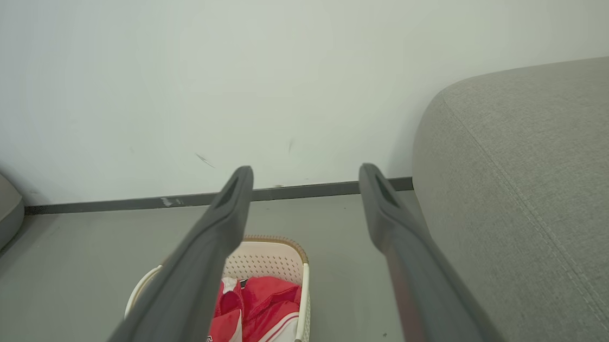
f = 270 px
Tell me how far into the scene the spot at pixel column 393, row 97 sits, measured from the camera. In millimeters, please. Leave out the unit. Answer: 552
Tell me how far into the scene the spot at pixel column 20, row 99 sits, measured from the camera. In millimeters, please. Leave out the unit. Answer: 637
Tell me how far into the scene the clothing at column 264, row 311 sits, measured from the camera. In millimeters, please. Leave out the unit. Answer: 489
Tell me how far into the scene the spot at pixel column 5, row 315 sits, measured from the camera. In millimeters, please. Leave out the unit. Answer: 616
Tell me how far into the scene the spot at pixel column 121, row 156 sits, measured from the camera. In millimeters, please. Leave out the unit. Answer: 734
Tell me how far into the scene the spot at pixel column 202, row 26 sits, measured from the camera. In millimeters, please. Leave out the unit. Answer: 493
